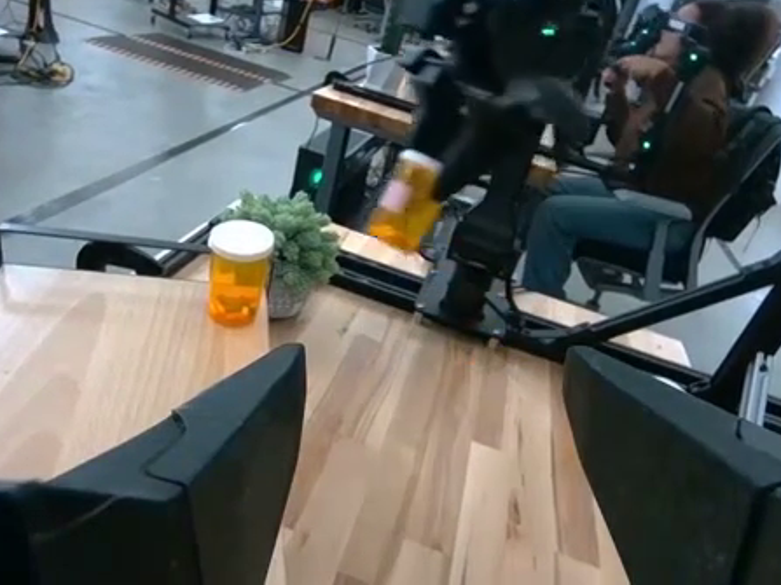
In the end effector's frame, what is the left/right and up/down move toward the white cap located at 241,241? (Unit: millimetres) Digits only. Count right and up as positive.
(-121, -61)

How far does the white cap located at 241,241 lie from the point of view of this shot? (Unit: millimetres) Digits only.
407

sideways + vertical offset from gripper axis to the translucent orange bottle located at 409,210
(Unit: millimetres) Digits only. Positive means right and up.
(-1, -32)

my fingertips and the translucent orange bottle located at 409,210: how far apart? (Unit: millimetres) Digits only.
271

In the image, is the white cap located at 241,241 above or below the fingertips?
above

